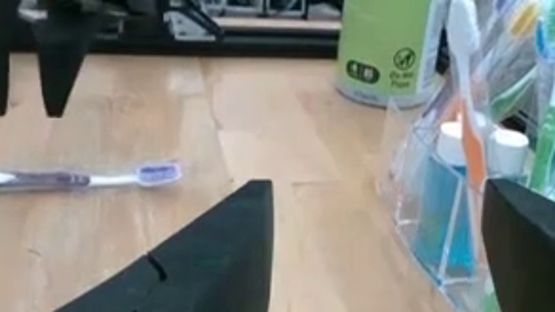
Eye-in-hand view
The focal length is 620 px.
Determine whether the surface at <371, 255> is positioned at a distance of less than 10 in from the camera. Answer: no
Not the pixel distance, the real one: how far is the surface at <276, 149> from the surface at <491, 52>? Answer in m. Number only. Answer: 0.279
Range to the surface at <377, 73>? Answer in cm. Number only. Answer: 62.8
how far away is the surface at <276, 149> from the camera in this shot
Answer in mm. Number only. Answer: 540
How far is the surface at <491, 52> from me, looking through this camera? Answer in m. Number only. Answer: 0.283
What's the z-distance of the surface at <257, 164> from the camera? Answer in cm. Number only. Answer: 51.2
